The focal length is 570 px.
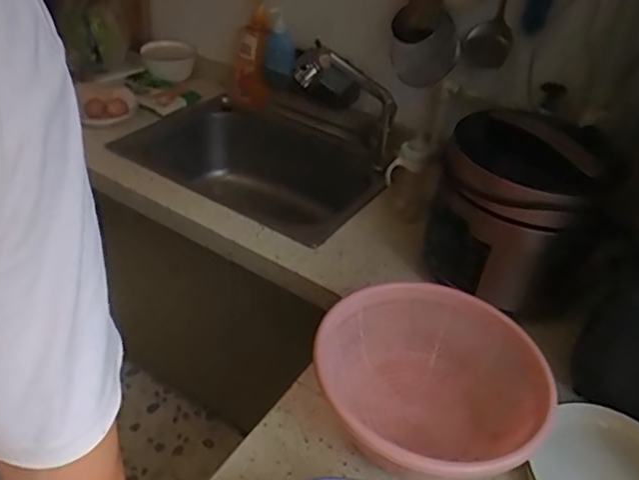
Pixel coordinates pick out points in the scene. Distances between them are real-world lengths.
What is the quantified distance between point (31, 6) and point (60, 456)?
0.256 metres

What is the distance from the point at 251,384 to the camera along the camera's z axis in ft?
4.728

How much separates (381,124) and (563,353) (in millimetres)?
572

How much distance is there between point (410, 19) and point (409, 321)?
1.896ft

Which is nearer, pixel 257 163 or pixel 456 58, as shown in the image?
pixel 456 58

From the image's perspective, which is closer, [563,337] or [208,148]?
[563,337]

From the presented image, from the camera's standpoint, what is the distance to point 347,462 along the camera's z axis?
2.331ft

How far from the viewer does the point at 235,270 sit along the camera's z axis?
4.475 ft

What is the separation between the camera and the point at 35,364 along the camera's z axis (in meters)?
0.310

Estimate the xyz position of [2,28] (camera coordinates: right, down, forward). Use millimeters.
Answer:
(-129, -86, 231)

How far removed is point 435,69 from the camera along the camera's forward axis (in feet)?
3.723

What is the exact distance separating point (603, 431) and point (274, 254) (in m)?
0.560

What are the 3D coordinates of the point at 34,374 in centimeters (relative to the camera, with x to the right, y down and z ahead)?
(-15.7, 7.4, 31.3)

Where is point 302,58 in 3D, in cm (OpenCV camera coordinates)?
(-3.9, -40.4, 127.8)

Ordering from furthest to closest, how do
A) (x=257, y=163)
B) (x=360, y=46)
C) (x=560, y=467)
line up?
(x=257, y=163) → (x=360, y=46) → (x=560, y=467)

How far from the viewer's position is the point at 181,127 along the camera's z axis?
4.462 feet

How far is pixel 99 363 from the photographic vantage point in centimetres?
34.8

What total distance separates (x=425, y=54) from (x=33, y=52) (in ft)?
3.176

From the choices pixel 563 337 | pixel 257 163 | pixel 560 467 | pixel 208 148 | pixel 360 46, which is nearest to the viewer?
pixel 560 467

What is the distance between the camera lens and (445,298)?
2.712 ft

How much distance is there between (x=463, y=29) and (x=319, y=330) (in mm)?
641

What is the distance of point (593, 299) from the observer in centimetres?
91.7

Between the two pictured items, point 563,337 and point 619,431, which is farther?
point 563,337
